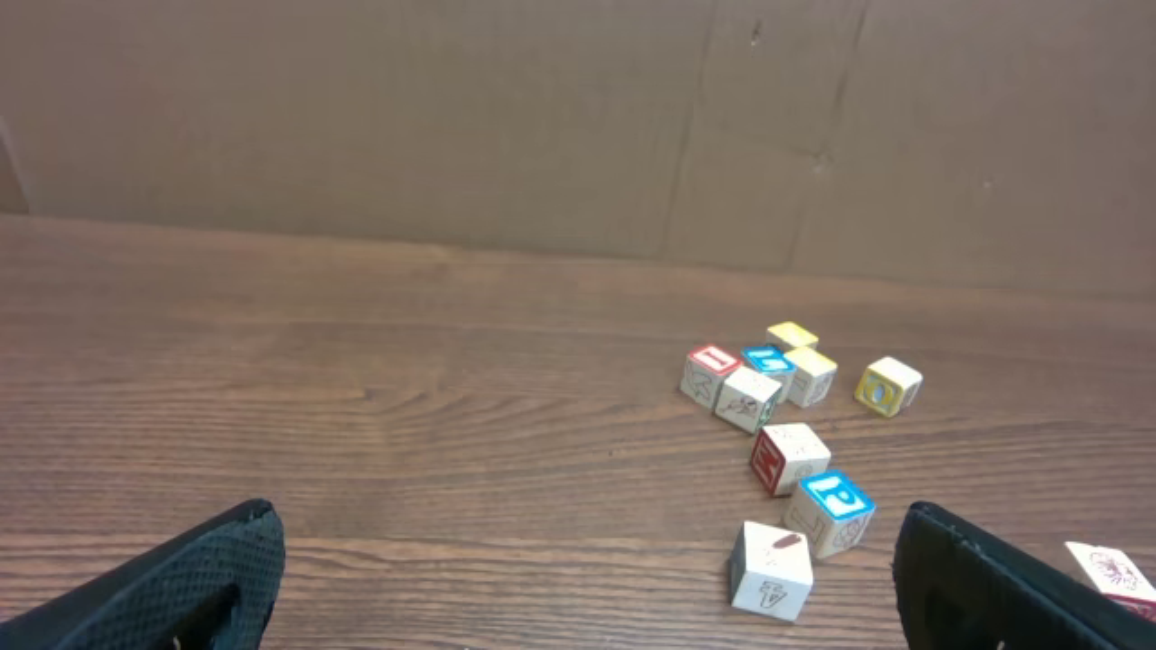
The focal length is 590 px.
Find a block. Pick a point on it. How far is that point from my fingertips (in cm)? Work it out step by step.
Where the fingertips would meet: at (575, 534), depth: about 9.5 cm
Block: at (772, 578), depth: about 26.3 cm
Forward = object depth - fingertip depth = 26.3 - 9.5 = 16.8 cm
Right of the fingertips: about 8.7 cm
Down from the fingertips: about 8.0 cm
Straight-line distance = sqrt(forward^2 + right^2 + down^2) = sqrt(16.8^2 + 8.7^2 + 8.0^2) = 20.5 cm
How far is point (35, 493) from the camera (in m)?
0.285
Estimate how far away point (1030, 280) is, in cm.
68.8
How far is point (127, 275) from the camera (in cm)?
47.6
